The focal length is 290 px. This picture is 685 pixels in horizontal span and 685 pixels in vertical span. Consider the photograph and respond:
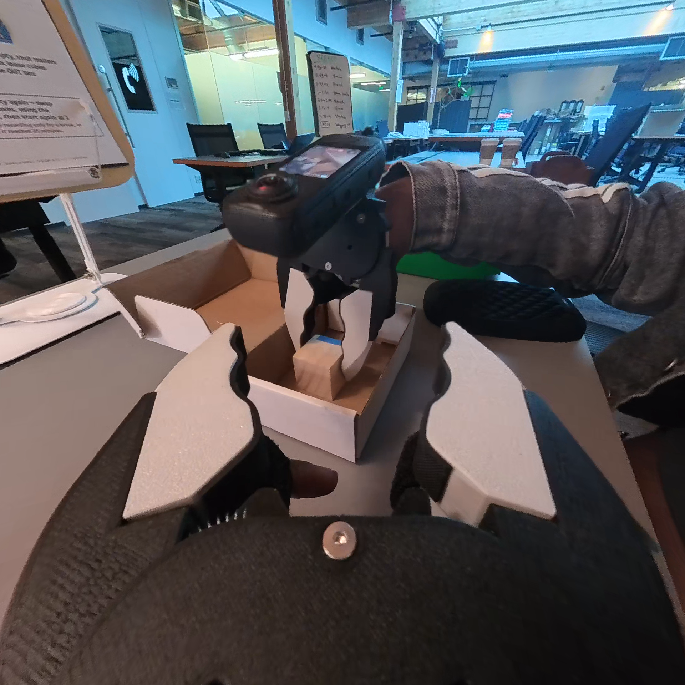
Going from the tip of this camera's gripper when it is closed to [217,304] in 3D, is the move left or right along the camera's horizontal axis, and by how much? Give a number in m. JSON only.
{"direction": "left", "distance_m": 0.131}

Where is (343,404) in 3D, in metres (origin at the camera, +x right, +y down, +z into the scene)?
(0.000, 0.055, 0.256)

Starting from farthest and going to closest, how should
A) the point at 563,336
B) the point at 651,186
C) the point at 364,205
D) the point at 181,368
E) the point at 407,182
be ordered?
the point at 563,336 → the point at 651,186 → the point at 407,182 → the point at 364,205 → the point at 181,368

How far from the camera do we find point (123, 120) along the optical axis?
3.847 meters

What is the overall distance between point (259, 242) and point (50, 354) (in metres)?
0.355

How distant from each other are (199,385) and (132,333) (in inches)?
13.65

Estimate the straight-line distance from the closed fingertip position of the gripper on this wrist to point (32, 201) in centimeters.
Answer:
177.7

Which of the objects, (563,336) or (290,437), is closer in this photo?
(290,437)

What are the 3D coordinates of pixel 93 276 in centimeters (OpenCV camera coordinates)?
(-39.1, -10.3, 45.2)

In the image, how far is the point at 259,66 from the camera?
15.389 ft

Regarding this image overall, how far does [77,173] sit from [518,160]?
1.940 m

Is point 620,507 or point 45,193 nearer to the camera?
point 620,507

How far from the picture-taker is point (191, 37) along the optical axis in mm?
4209

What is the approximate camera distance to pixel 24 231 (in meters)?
3.379

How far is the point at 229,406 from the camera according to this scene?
0.081m

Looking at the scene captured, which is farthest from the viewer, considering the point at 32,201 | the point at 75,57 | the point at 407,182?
the point at 32,201

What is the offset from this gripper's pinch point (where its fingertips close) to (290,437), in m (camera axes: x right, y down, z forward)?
(-0.041, 0.086, 0.088)

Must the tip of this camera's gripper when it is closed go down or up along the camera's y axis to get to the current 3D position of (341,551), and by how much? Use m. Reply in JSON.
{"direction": "down", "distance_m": 0.048}

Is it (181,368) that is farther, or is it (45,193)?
(45,193)

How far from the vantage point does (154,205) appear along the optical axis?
4.459 meters

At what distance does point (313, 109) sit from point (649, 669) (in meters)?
1.871

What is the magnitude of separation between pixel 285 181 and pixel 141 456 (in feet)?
0.396

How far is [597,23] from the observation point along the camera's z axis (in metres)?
4.607

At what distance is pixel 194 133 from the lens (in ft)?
8.892

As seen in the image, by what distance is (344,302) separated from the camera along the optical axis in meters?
0.226

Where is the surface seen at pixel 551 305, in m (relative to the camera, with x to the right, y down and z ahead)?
(0.258, -0.046, 0.355)
